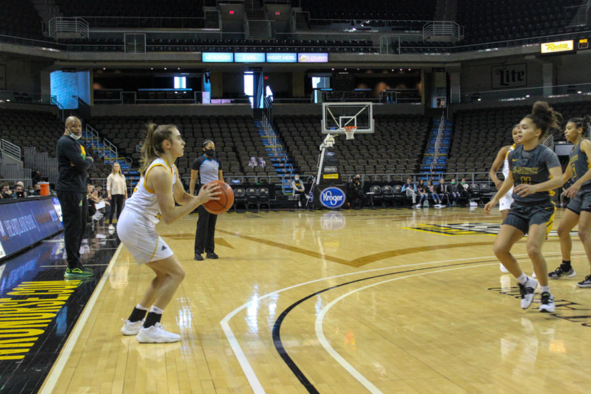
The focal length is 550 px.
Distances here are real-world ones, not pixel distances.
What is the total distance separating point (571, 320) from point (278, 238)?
7371 mm

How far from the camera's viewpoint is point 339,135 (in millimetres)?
27906

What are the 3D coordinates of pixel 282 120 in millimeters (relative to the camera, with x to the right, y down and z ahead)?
(-744, -4226, 30297)

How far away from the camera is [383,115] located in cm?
3133

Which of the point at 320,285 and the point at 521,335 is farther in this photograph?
the point at 320,285

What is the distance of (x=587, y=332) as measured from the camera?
419 cm

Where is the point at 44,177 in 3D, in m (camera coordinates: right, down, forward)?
(-9.54, -0.74, 20.83)

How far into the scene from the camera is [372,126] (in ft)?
80.4

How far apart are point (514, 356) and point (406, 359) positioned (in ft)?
2.37

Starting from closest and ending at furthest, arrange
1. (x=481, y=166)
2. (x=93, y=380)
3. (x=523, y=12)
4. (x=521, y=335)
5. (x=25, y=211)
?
(x=93, y=380), (x=521, y=335), (x=25, y=211), (x=481, y=166), (x=523, y=12)

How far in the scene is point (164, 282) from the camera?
13.7 ft

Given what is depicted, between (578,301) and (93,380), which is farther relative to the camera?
(578,301)

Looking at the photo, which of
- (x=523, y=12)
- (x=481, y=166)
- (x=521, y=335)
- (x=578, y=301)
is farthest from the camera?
(x=523, y=12)

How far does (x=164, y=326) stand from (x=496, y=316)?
279 centimetres

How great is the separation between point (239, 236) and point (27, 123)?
18.3 meters

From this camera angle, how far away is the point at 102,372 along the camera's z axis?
135 inches

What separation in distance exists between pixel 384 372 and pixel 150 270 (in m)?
4.73

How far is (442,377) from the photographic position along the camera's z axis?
3256 mm

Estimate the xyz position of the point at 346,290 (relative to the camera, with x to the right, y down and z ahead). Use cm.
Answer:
(55, 101, 592)

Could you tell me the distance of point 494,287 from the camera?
19.7ft

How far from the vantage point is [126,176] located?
2489 cm

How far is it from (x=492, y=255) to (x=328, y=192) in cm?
1287
